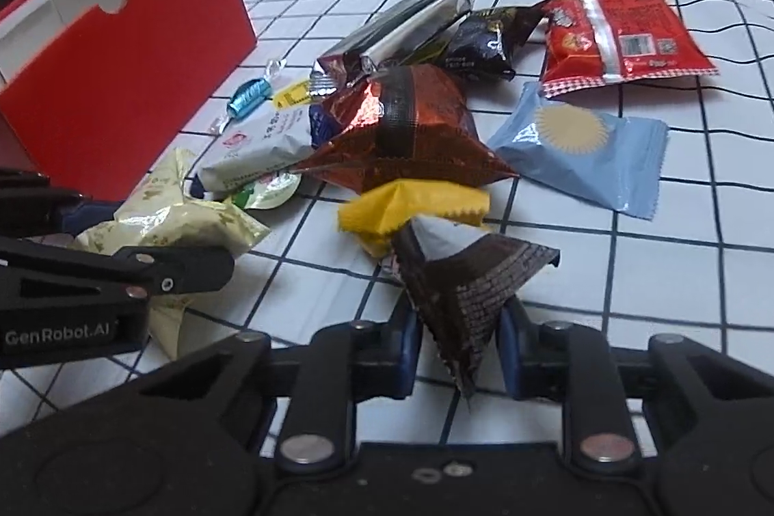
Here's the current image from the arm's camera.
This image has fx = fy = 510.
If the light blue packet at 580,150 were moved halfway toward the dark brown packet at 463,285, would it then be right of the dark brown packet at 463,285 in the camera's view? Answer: yes
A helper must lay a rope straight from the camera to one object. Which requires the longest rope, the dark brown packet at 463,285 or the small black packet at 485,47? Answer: the small black packet
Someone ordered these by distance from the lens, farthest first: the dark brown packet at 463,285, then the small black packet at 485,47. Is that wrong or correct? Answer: wrong
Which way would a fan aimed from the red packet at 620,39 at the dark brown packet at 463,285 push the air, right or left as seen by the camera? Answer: left
